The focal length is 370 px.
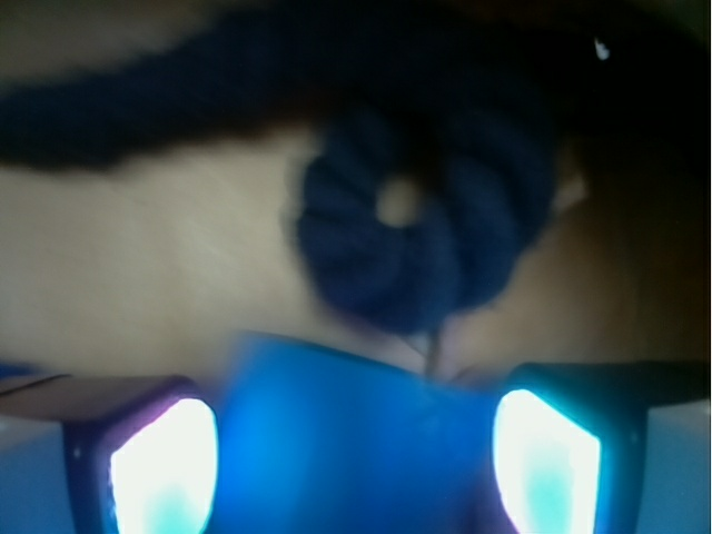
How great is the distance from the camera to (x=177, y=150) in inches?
3.96

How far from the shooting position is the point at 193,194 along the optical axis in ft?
0.335

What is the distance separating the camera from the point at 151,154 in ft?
0.330

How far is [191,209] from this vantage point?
10.2 centimetres

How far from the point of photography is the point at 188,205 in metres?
0.102

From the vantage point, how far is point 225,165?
0.101m

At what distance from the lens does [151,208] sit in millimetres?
102

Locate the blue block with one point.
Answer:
(356, 445)
